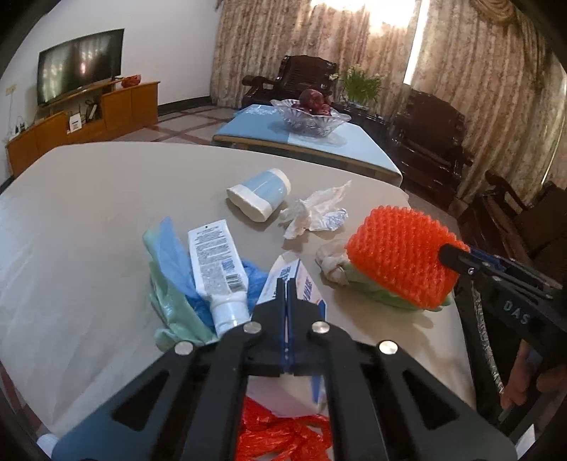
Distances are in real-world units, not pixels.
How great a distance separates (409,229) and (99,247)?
0.363 m

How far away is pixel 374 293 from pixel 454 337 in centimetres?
14.1

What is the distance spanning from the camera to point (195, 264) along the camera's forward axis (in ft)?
0.626

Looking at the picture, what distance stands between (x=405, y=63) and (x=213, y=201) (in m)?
2.760

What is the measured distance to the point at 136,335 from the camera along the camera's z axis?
153mm

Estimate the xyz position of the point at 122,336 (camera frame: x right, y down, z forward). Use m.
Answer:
(-0.156, 0.099, 0.147)

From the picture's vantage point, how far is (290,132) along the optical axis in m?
0.653

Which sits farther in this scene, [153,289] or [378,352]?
[153,289]

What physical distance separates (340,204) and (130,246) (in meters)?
0.335

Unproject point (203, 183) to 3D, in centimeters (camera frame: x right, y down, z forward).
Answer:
(-14.3, -8.5, 35.4)

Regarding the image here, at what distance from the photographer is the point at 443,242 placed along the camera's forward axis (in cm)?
15.1

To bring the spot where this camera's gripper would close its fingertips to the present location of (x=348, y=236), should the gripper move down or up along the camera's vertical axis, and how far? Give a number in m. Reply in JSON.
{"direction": "up", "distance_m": 0.030}

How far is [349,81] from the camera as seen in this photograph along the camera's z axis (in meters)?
1.667

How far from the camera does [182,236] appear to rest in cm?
25.7

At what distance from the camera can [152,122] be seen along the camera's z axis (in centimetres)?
220.6

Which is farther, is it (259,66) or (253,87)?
(259,66)

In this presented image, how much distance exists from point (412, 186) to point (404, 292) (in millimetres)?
2051

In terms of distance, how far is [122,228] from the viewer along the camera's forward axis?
0.245 metres

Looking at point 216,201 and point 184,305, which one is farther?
point 216,201

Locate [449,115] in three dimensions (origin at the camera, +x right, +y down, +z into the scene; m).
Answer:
(1.801, -1.287, 1.622)

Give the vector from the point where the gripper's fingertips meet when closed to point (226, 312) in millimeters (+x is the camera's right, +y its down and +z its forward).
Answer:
(-41, 22, 14)

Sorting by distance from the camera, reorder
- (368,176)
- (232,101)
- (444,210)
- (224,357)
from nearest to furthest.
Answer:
(224,357)
(368,176)
(444,210)
(232,101)

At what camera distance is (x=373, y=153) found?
0.666 metres

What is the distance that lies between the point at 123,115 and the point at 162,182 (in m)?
2.566

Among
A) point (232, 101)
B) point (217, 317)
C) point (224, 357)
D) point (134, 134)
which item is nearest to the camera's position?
point (224, 357)

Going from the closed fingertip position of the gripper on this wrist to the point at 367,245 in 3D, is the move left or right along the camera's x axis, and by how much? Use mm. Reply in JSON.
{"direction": "right", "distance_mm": 76}

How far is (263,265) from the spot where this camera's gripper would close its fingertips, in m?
0.120
